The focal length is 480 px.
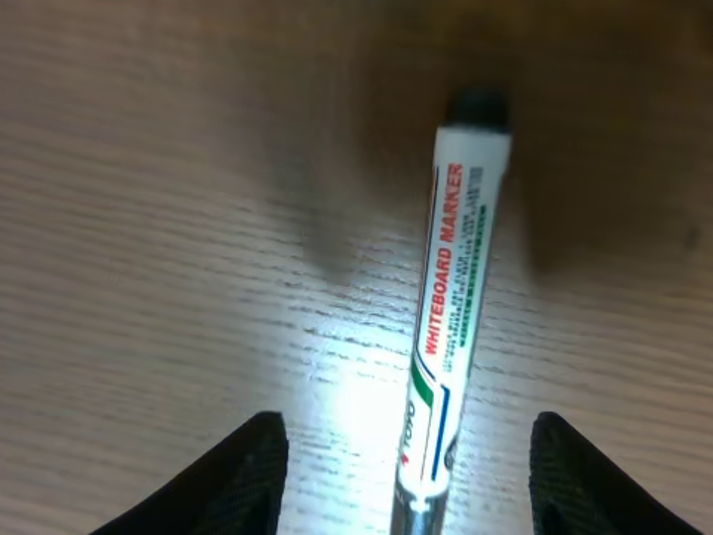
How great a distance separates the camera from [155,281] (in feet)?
0.434

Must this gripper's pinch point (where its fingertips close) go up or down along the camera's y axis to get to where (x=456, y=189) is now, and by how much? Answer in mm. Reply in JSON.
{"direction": "up", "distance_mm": 50}

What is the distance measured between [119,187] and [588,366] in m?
0.128

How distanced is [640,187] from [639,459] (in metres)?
0.077

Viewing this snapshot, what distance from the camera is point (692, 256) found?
108 millimetres

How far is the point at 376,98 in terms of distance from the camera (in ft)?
0.358

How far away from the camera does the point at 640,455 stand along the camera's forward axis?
0.127 m

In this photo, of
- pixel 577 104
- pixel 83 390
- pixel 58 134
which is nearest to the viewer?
pixel 577 104

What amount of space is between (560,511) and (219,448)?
57 millimetres

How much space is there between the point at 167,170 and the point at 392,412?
3.39 inches

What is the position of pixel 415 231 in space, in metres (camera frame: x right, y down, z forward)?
(0.015, -0.009, 0.117)

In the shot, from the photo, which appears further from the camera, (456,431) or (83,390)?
(83,390)

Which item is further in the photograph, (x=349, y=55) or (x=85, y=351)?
(x=85, y=351)

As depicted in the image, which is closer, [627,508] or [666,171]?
[627,508]

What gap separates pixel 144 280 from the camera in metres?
0.133

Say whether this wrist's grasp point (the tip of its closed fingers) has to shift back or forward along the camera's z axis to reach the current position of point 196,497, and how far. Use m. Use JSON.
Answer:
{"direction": "back", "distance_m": 0.030}

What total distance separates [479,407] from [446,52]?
3.57 inches

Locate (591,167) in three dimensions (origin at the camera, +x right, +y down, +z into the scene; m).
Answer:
(0.054, -0.023, 0.106)

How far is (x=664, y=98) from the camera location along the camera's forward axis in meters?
0.099

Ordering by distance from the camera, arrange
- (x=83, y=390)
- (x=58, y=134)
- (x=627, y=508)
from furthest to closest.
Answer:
(x=83, y=390) > (x=58, y=134) > (x=627, y=508)

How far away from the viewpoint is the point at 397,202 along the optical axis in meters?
0.116

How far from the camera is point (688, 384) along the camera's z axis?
118 mm

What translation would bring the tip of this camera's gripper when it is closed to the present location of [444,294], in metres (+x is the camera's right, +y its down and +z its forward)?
(0.012, -0.028, 0.011)

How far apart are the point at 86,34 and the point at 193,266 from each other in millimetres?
58

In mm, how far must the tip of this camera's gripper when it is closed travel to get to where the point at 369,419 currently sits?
42

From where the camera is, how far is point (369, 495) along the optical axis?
0.144 m

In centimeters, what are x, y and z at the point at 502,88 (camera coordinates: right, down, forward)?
(3.2, -4.0, 10.4)
